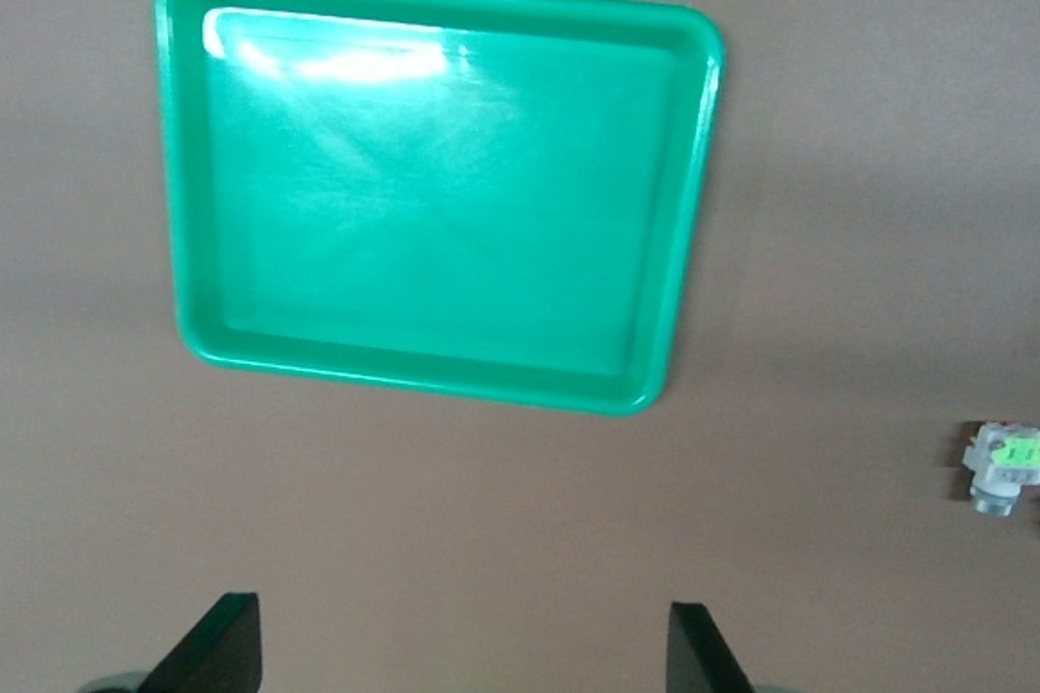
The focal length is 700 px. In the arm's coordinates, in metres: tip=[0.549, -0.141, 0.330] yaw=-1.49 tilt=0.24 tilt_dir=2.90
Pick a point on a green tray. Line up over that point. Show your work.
Green tray: pixel (434, 183)
Going straight down, the gripper lands at: (529, 317)
Error right in the picture ≈ -0.062 m
Error up in the picture ≈ 0.091 m
Picture right, in the arm's axes = (cos(yaw), sin(yaw)) = (cos(-1.49), sin(-1.49)) = (0.081, -0.997)
Picture up, in the arm's axes = (-sin(yaw), cos(yaw)) = (0.997, 0.081)
Move = error right × picture right + error up × picture up = -0.062 × (0.081, -0.997) + 0.091 × (0.997, 0.081) = (0.086, 0.069) m
Goal = tip + move = (0.549, -0.141) + (0.086, 0.069) = (0.635, -0.072) m
Length of the move = √(0.086² + 0.069²) = 0.110 m
Lined up before the move (within 0.02 m)? 0.110 ≥ 0.02, so no
